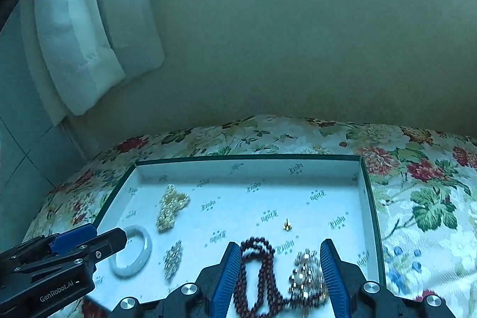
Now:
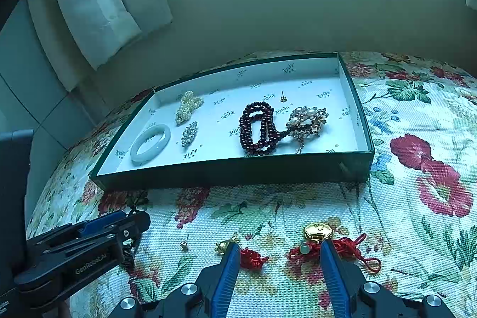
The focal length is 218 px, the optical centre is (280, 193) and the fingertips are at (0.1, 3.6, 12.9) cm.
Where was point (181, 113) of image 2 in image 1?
[162, 219]
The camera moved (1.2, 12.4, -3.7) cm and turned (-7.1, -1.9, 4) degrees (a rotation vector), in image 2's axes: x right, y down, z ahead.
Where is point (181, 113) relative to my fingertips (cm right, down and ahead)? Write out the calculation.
In image 1: (162, 219)
Lens distortion: too large to triangulate
Depth ≈ 27.0 cm
Right of the camera ≈ -14.0 cm
Down from the camera ≈ -11.3 cm
From the fingertips = (right, down, depth) - fingertips = (-14.0, -11.3, 27.0) - (0.1, 3.6, 12.9) = (-14.1, -14.9, 14.1) cm
Would closing now pinch that exact spot? no
